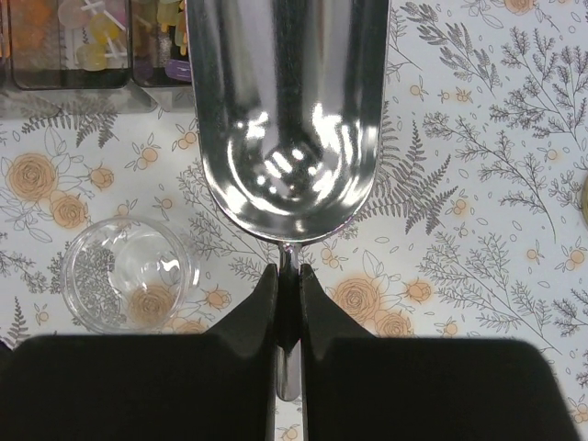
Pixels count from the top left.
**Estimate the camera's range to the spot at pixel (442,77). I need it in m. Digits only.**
0.309

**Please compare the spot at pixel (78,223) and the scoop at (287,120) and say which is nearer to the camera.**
scoop at (287,120)

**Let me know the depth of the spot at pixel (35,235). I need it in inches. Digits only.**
11.7

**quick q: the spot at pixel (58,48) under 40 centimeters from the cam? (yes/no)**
yes

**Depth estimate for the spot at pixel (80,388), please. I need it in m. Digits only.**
0.031

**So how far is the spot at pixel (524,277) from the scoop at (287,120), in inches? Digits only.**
11.6

